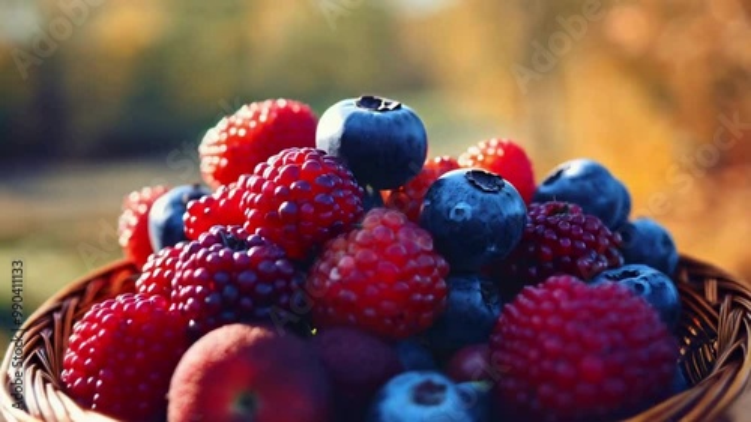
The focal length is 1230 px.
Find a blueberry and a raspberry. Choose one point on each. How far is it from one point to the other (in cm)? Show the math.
Blueberry: at (425, 400), depth ≈ 16.5 cm
Raspberry: at (580, 352), depth ≈ 16.9 cm
Difference across the image ≈ 2.2 cm
Depth difference = 16.9 − 16.5 = 0.4 cm
Total distance = √(difference across the image² + depth difference²) = √(2.2² + 0.4²) = 2.2 cm
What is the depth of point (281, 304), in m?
0.18
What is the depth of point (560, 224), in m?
0.20
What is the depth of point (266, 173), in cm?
19.2
